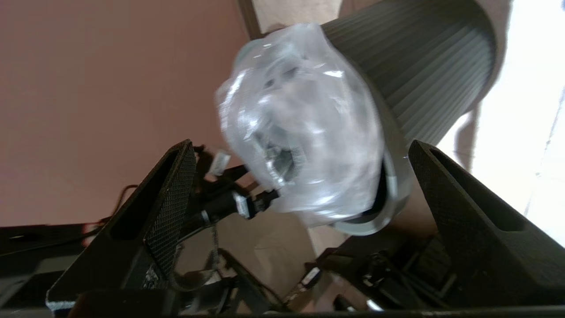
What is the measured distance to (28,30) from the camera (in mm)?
490

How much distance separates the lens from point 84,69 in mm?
554

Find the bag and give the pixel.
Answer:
[299, 124]

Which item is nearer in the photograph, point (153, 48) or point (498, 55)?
point (498, 55)

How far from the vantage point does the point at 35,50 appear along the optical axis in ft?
1.650

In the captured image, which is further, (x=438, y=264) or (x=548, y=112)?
(x=438, y=264)

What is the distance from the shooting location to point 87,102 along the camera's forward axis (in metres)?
0.573

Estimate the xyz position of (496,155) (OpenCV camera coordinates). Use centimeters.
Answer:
(33.1, -0.6, 43.9)

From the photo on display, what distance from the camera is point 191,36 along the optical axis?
0.644 metres

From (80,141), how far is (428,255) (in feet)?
2.475

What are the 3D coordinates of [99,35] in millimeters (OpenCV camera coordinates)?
(-359, -242, 549)

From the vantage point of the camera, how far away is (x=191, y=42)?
0.649 m

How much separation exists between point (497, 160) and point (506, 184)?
0.143ft

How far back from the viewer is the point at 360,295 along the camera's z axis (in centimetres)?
54.9

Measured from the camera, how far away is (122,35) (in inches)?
22.39

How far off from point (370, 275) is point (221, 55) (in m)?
0.601

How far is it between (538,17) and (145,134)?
2.328 ft
